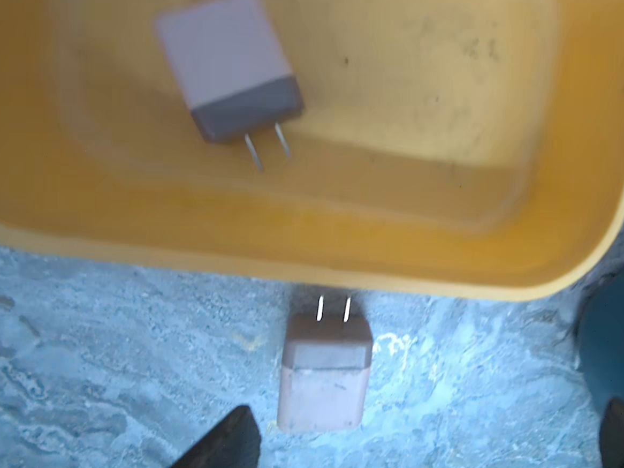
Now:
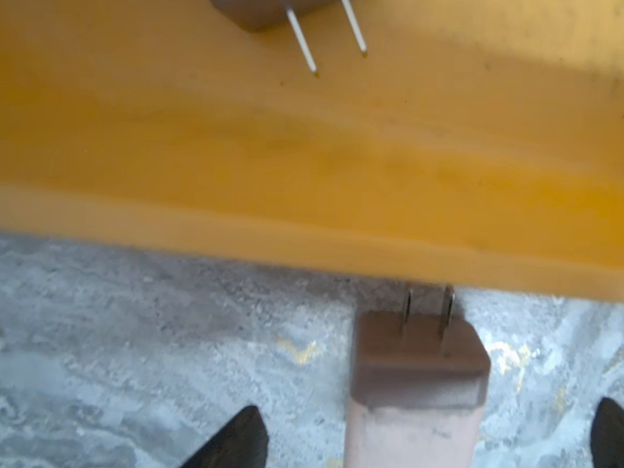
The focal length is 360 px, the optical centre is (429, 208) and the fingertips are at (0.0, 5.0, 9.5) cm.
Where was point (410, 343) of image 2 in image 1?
[321, 330]
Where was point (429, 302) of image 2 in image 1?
[338, 306]
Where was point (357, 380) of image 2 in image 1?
[286, 355]
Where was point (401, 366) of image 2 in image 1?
[314, 343]
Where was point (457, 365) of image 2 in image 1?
[350, 341]
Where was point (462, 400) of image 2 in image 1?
[354, 364]
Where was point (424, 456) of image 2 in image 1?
[330, 402]
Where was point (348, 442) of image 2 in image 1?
[280, 398]
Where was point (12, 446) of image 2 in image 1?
[36, 416]
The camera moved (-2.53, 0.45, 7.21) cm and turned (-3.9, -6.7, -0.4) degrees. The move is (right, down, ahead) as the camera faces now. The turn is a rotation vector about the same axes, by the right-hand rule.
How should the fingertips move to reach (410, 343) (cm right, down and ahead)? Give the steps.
In image 1: (321, 330)
Lens distortion: small
Without the rotation = (321, 330) rotated by (3.9, 6.7, 0.4) degrees = (366, 300)
Disparity in x = 366 - 410 = -44 px
Pixels from centre = 366 - 429 = -63 px
Depth = (focal length · move right - pixels from centre · move ahead) / disparity = (360 · (-2.53) - (-63) · 7.21) / (-44) = (-910.8 - (-454.23)) / (-44) = -456.57 / (-44) = 10.4 cm
Right of the camera ≈ -0.6 cm
Down from the camera ≈ 3.6 cm
Offset = (right, down, depth) - fingertips = (-0.6, 3.6, 10.4) - (0.0, 5.0, 9.5) = (-0.6, -1.4, 0.9) cm
Between the fingers? maybe
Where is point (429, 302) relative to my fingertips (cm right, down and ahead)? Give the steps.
In image 1: (338, 306)
Lens distortion: small
Without the rotation = (338, 306) rotated by (3.9, 6.7, 0.4) degrees = (382, 278)
Disparity in x = 382 - 429 = -47 px
Pixels from centre = 382 - 429 = -47 px
Depth = (focal length · move right - pixels from centre · move ahead) / disparity = (360 · (-2.53) - (-47) · 7.21) / (-47) = (-910.8 - (-338.87)) / (-47) = -571.93 / (-47) = 12.2 cm
Right of the camera ≈ 0.0 cm
Down from the camera ≈ 3.0 cm
Offset = (right, down, depth) - fingertips = (0.0, 3.0, 12.2) - (0.0, 5.0, 9.5) = (0.0, -2.0, 2.7) cm
Between the fingers? no
